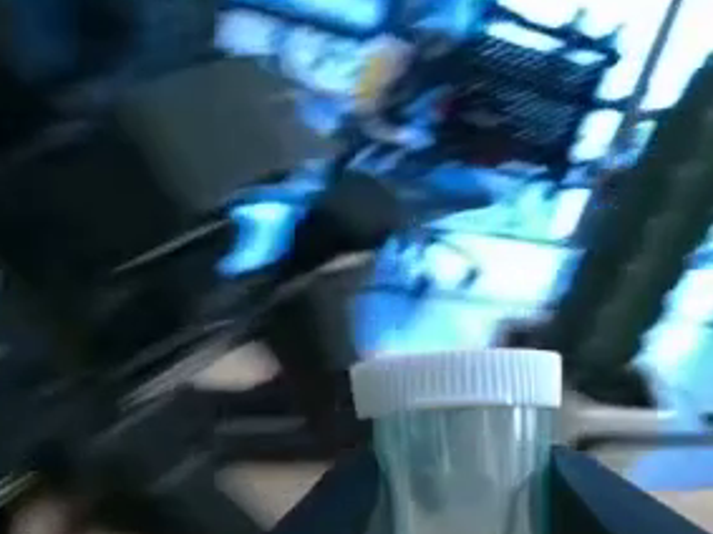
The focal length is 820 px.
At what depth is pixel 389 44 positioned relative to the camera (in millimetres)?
3258

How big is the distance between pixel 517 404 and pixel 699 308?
450.3 cm

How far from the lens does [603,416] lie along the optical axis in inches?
19.16

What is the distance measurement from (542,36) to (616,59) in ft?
1.36

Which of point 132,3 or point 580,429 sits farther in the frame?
point 580,429

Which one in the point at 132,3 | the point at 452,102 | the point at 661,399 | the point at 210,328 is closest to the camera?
the point at 132,3

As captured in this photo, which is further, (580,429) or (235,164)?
(580,429)

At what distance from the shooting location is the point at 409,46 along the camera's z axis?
3.28 metres

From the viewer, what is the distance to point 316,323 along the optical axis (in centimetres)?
25.7

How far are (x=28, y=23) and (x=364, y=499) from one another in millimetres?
154

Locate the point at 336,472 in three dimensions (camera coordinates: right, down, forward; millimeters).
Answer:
(-2, 24, 95)

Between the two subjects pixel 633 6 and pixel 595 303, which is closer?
pixel 595 303

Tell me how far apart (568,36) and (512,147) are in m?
0.53

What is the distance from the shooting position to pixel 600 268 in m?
0.50

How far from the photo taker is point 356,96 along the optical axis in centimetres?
330.2

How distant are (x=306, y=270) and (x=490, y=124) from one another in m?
3.28

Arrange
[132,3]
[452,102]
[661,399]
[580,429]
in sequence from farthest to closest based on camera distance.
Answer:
[452,102]
[661,399]
[580,429]
[132,3]

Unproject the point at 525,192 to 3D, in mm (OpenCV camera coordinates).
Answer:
(741, -321, 3588)

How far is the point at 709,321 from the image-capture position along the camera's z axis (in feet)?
13.65

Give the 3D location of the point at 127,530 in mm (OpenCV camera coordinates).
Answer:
(-53, 61, 188)

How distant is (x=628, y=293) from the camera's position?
0.49 m

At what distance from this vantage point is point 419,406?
0.325 ft

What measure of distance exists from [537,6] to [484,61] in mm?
368
